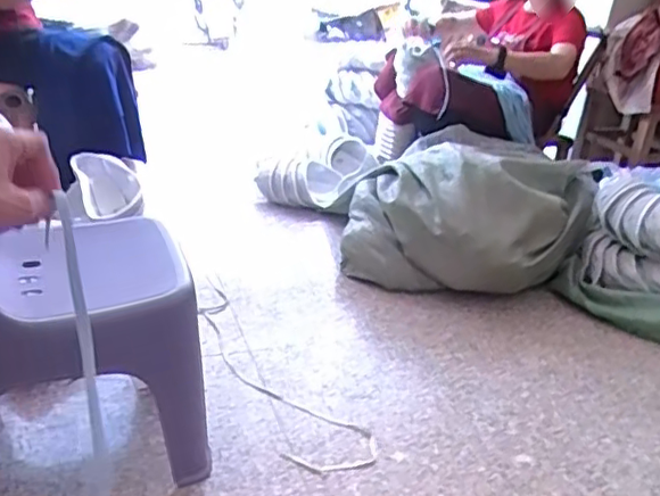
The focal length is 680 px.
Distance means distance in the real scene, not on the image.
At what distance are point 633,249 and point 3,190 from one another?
1.646 meters

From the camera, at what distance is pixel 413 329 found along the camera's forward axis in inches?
62.08

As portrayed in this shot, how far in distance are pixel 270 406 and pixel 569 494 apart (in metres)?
0.547

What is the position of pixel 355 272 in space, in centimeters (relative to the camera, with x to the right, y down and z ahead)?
(6.7, 6.4, 176.6)

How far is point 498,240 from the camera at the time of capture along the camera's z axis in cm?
165.4

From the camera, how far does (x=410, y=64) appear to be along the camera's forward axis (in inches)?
89.82

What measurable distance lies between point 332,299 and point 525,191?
575 millimetres

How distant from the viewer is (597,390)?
1460 millimetres

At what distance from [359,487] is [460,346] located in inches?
20.28

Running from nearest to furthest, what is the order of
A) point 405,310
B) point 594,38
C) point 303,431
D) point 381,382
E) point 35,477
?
point 35,477
point 303,431
point 381,382
point 405,310
point 594,38

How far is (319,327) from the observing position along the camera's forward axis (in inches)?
60.24

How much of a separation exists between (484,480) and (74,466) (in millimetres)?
681

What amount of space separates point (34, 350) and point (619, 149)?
239.6 centimetres

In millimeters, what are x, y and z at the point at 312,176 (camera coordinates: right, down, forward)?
(-54, -218, 2083)

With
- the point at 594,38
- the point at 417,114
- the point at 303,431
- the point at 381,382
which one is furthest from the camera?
the point at 594,38

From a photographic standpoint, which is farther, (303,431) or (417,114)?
(417,114)

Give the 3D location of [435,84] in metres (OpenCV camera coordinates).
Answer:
(0.348, -0.540, 2.248)

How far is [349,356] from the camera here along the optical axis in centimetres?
145.4

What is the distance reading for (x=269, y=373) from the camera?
1.351 m

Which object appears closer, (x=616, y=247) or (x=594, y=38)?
(x=616, y=247)

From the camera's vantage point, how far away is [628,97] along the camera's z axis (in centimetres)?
235.7

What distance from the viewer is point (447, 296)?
1741 millimetres

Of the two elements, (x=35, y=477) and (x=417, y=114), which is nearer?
(x=35, y=477)
